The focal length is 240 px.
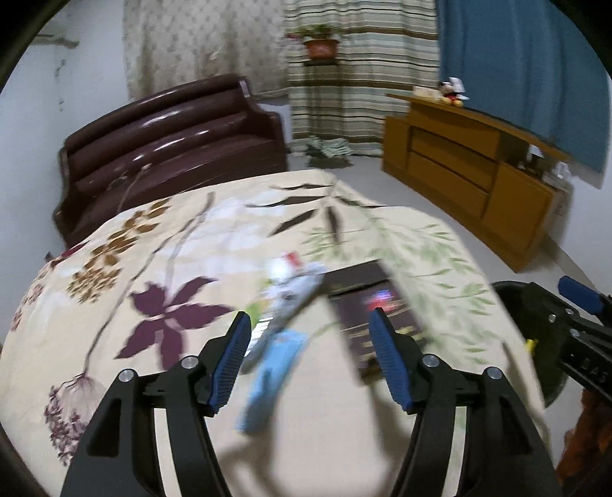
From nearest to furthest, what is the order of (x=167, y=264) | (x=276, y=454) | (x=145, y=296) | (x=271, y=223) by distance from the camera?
1. (x=276, y=454)
2. (x=145, y=296)
3. (x=167, y=264)
4. (x=271, y=223)

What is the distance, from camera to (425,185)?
142.4 cm

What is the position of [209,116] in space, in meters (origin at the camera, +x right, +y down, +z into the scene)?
(-0.897, -1.255, 1.688)

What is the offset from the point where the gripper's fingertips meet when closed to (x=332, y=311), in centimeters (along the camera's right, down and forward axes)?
(1.9, 1.0, 6.0)

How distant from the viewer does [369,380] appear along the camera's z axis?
144 mm

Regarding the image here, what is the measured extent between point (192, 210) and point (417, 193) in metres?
1.571

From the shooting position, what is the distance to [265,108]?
1985 mm

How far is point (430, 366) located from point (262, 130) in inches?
78.43

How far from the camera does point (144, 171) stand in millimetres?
1388

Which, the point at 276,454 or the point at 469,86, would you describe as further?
the point at 469,86

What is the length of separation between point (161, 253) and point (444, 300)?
32.5 centimetres

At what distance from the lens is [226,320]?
7.35 inches

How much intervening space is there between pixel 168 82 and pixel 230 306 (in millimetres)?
2419

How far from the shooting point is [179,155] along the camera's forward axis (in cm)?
156.7

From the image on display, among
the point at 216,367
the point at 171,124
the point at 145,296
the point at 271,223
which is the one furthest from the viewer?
the point at 171,124

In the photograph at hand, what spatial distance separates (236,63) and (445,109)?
74.50 inches

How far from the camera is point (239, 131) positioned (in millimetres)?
1802

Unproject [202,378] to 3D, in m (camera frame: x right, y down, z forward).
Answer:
(-0.037, 0.042, 0.067)

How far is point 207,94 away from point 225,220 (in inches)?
81.49

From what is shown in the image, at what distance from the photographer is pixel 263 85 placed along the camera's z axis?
1802mm

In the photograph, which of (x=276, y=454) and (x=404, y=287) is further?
(x=404, y=287)

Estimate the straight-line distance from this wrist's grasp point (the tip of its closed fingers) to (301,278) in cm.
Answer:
6.6

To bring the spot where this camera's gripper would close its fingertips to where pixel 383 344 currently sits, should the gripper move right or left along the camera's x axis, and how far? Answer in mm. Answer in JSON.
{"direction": "right", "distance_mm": 31}

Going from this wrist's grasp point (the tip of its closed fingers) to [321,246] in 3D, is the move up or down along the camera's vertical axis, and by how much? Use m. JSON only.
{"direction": "up", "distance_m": 0.047}

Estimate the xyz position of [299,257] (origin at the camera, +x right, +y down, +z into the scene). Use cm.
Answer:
(-1.1, 0.0, 24.2)

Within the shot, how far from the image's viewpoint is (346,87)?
66.22 inches

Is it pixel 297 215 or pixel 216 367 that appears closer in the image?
pixel 216 367
